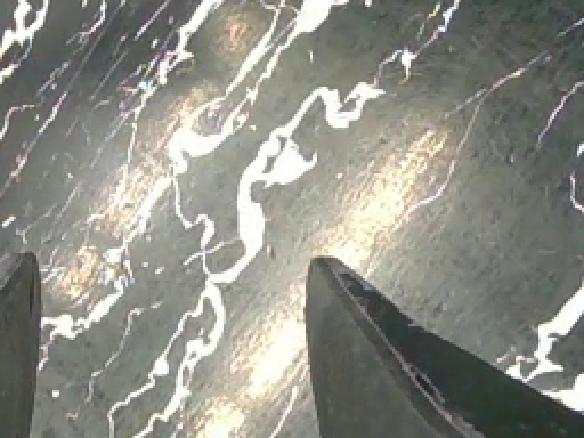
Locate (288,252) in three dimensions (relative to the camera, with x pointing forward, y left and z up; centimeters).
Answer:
(34.4, 0.2, -1.2)

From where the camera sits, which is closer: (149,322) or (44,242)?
(149,322)

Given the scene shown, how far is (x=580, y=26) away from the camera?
301 millimetres

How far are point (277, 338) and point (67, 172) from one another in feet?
0.437

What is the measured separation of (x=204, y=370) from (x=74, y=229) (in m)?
0.094

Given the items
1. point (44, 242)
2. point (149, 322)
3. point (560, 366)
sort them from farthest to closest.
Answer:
1. point (44, 242)
2. point (149, 322)
3. point (560, 366)

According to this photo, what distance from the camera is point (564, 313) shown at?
11.59 inches

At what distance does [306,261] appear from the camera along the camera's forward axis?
34.0cm

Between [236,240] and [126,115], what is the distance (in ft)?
0.270

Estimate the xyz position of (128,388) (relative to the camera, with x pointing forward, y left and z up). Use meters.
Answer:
(0.374, 0.069, -0.071)

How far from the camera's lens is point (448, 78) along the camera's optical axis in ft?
1.052

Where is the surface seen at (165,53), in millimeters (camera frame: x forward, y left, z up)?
(384, 56, 72)

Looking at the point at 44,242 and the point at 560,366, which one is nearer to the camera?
the point at 560,366

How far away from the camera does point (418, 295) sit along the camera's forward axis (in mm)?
318

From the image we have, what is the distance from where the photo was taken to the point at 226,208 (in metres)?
0.360

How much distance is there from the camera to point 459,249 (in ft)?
1.024

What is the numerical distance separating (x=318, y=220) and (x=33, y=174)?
0.154 meters

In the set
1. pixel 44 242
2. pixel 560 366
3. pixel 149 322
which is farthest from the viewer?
pixel 44 242

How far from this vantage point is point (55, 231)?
1.326ft

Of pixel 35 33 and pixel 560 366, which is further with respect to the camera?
pixel 35 33

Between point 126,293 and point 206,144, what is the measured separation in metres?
0.073

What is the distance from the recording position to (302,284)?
340 mm

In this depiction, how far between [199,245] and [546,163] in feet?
0.454
